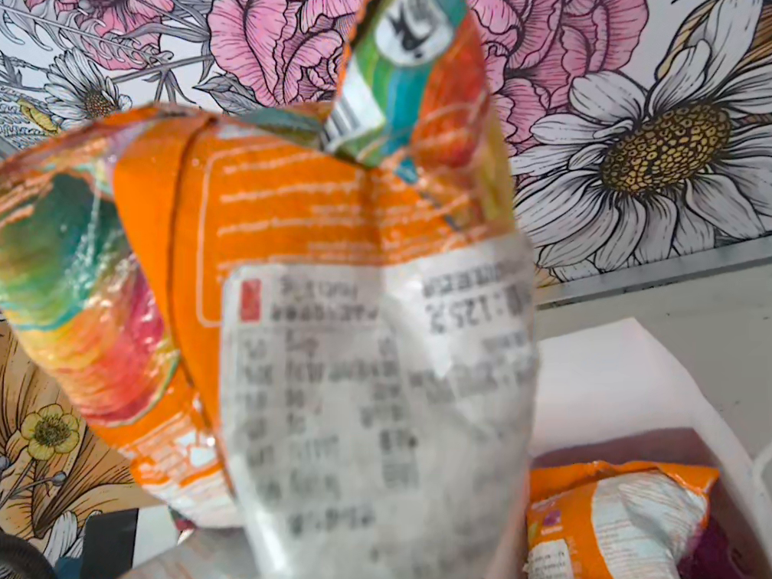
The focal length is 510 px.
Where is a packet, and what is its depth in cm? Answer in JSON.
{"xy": [616, 522], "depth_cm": 25.5}
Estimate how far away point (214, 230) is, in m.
0.071
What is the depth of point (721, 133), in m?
0.422
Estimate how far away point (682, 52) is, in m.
0.380
